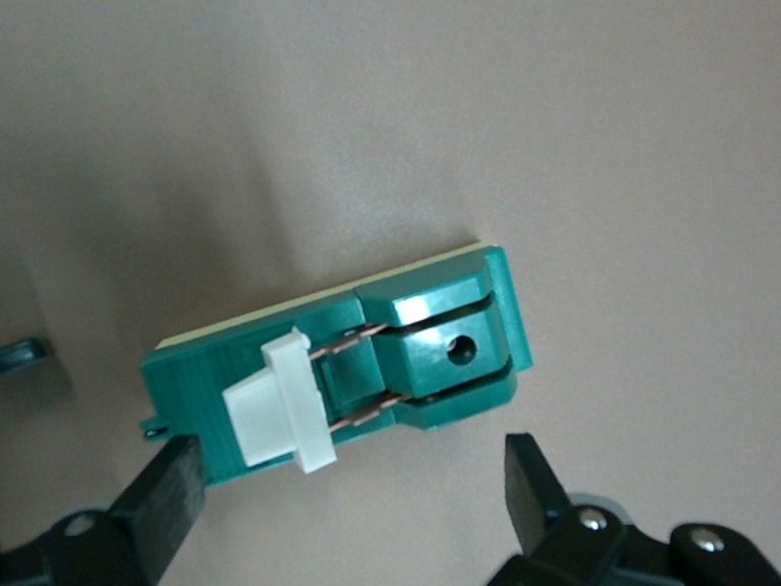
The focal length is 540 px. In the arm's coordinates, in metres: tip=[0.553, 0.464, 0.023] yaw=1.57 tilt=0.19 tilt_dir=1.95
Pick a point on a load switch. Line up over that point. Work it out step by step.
Load switch: at (359, 356)
Spot straight below the gripper: (342, 421)
Offset right in the image ≈ 0.003 m
Offset up in the image ≈ 0.031 m
Image right, in the arm's axes = (cos(yaw), sin(yaw)) = (cos(1.57), sin(1.57)) = (0.001, 1.000)
Image up, in the arm's axes = (-sin(yaw), cos(yaw)) = (-1.000, 0.001)
Move = offset right × image right + offset up × image up = 0.003 × (0.001, 1.000) + 0.031 × (-1.000, 0.001) = (-0.031, 0.003) m
Goal = tip + move = (0.553, 0.464) + (-0.031, 0.003) = (0.522, 0.467) m
Distance to move = √((-0.031)² + 0.003²) = 0.031 m
Already lined up (within 0.02 m)? 0.031 ≥ 0.02, so no
